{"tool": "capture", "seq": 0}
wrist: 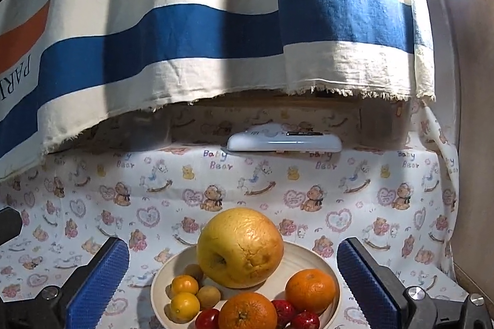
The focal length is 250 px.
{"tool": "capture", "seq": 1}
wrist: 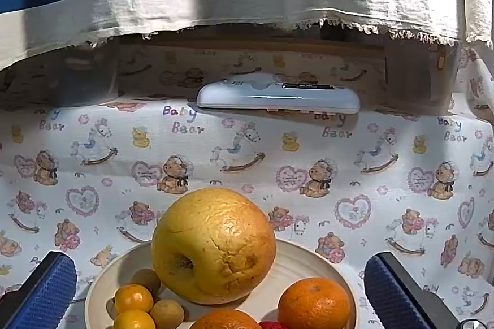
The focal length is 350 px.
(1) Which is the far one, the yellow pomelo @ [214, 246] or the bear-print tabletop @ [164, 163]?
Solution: The bear-print tabletop
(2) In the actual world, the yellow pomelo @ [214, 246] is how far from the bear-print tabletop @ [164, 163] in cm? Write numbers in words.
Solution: Twelve centimetres
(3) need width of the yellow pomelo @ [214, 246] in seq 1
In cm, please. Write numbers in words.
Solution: Nine centimetres
